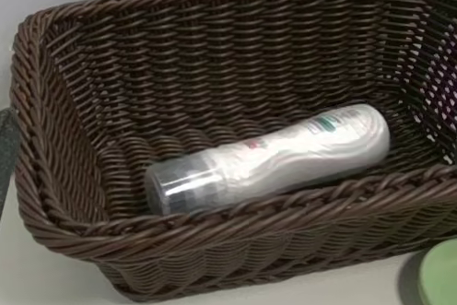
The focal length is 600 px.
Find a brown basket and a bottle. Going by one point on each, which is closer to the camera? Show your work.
Brown basket: at (167, 71), depth ≈ 40.6 cm
Bottle: at (331, 145), depth ≈ 34.8 cm
Comparison: 34.8 < 40.6
Closer: bottle
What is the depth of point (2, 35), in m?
0.395
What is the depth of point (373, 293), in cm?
33.4
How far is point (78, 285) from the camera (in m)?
0.346
